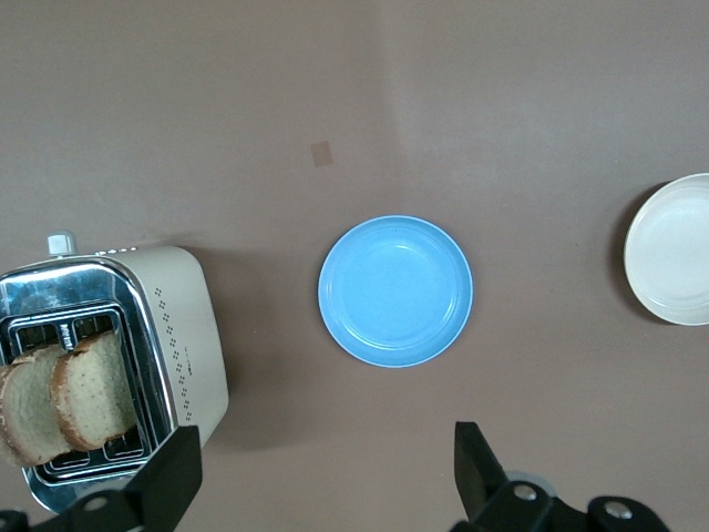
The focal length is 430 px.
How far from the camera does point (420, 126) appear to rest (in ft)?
1.807

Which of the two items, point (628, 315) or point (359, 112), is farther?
point (628, 315)

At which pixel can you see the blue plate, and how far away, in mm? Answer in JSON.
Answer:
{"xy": [396, 290], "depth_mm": 570}

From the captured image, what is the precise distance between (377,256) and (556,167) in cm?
26.3

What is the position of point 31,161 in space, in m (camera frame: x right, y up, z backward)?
(-0.420, 0.141, -0.547)

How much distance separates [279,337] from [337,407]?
12.6cm

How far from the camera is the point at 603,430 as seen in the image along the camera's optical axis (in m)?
0.605

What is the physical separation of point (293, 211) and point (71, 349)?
289mm

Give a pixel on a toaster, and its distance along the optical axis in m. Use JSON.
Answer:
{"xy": [183, 321], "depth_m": 0.459}

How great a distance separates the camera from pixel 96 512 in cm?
9.9

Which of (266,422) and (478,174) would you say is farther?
(266,422)

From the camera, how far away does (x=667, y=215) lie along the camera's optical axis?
56.3cm

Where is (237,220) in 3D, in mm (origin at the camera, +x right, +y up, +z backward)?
(-157, 66, -561)

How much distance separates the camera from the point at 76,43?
53.1 cm

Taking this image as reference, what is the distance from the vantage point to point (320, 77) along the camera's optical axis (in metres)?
0.541

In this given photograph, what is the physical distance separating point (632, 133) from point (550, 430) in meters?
0.418

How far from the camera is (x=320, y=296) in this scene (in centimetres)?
55.4

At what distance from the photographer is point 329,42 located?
53.6 cm
